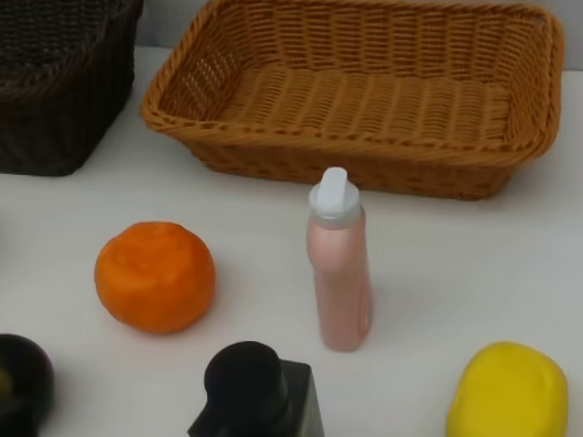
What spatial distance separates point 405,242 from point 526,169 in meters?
0.118

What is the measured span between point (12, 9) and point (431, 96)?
377 mm

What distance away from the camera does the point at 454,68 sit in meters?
0.645

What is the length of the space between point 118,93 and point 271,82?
13.0cm

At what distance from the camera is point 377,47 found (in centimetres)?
65.5

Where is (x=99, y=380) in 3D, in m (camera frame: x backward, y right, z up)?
(-0.479, -0.118, -0.099)

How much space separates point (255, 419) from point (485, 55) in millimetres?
430

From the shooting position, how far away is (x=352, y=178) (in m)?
0.559

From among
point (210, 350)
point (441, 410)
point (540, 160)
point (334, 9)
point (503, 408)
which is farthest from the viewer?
point (334, 9)

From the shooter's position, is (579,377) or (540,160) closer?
(579,377)

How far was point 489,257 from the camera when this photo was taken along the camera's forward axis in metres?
0.515

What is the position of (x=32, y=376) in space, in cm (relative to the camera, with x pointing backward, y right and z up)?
(-43.6, -14.4, -8.8)

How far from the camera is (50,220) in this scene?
1.941 ft

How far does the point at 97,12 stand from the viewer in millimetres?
679

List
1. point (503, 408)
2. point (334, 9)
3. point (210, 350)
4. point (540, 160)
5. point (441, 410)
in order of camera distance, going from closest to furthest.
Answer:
point (503, 408), point (441, 410), point (210, 350), point (540, 160), point (334, 9)

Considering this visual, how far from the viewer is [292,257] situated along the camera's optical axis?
0.535m

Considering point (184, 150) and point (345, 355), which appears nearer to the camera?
point (345, 355)

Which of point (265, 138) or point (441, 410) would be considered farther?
point (265, 138)

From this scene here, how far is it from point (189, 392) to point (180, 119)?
0.192 metres

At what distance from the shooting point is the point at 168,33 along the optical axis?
2.439 ft

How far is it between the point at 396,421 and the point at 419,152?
0.564ft

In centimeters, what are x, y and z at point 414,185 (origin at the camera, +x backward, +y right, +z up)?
(-54.9, 8.8, 2.3)

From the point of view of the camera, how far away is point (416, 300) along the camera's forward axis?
49.5cm
